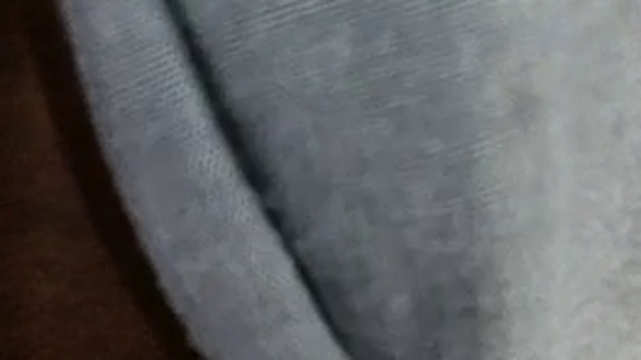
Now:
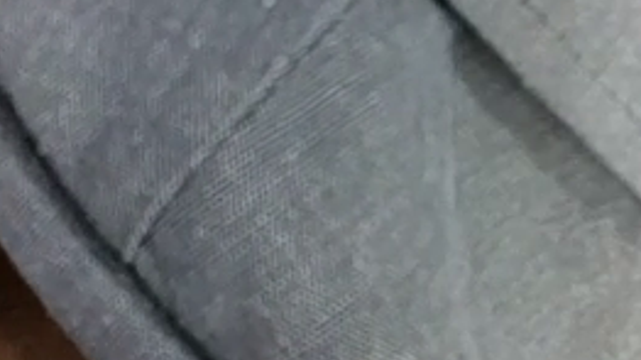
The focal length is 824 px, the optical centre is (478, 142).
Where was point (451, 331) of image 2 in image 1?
moved
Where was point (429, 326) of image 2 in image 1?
moved
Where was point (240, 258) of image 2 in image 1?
moved
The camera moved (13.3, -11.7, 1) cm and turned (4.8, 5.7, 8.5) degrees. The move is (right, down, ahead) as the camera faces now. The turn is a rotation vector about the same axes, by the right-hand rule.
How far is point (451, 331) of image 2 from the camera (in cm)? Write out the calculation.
Same point in image 1: it moved, so can't triangulate
Estimated depth ≈ 8.1 cm
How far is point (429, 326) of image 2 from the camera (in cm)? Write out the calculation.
Same point in image 1: it moved, so can't triangulate
Estimated depth ≈ 7.9 cm
